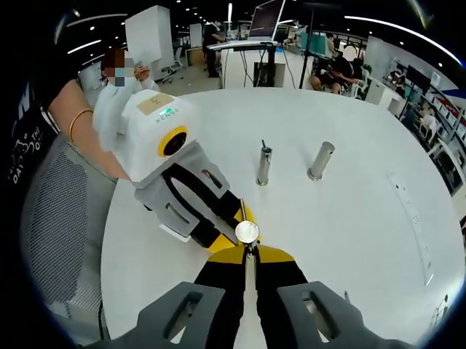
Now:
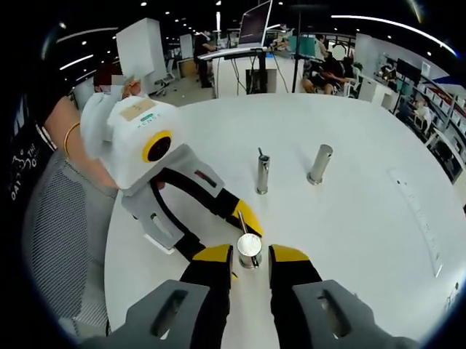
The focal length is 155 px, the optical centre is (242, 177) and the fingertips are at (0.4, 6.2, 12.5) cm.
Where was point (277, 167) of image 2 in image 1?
[279, 160]
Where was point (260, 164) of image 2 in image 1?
[262, 156]
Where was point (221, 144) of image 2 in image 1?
[225, 134]
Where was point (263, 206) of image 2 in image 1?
[263, 197]
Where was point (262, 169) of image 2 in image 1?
[264, 160]
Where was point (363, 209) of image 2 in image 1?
[361, 209]
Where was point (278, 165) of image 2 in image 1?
[280, 158]
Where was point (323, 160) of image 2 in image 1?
[324, 157]
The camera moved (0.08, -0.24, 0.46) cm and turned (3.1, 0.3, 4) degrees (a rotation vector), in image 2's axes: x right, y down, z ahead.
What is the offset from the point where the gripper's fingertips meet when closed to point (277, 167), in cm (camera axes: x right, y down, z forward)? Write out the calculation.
Same point in image 1: (279, 160)
Lens distortion: small
Without the rotation = (279, 160) rotated by (-3.1, -0.3, -4) degrees = (277, 166)
Disparity in y = 166 - 167 = -1 px, too small to triangulate
Estimated depth: about 25.4 cm
Right of the camera: about 5.9 cm
Down from the camera: about -1.6 cm
From the fingertips = (right, down, depth) - fingertips = (5.9, -1.6, 25.4) - (0.4, 6.2, 12.5) = (5.5, -7.8, 12.9) cm
Between the fingers? no
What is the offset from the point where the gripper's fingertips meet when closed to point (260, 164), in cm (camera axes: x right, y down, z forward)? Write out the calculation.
Same point in image 1: (262, 156)
Lens distortion: small
Without the rotation = (262, 156) rotated by (-3.1, -0.3, -4) degrees = (260, 163)
Disparity in y = 163 - 164 = -1 px, too small to triangulate
Estimated depth: about 18.0 cm
Right of the camera = (x - centre x) * depth / focal length = (260 - 242) * 18.0 / 155 = 2.1 cm
Down from the camera = (y - centre y) * depth / focal length = (164 - 177) * 18.0 / 155 = -1.5 cm
From the fingertips = (right, down, depth) - fingertips = (2.1, -1.5, 18.0) - (0.4, 6.2, 12.5) = (1.7, -7.7, 5.5) cm
Between the fingers? no
